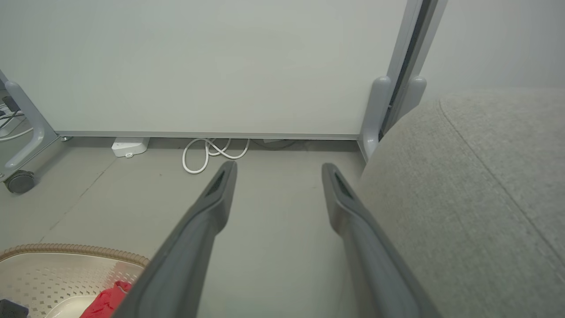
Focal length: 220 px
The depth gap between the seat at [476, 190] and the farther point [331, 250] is 304 mm.
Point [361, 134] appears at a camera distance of 587 mm.
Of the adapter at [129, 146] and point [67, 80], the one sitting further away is the adapter at [129, 146].
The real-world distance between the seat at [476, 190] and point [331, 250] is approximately 349 mm.
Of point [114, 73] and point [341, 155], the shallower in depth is point [114, 73].
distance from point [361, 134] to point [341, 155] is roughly 94 mm
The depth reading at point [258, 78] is 499 mm.
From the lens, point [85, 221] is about 495 mm away.
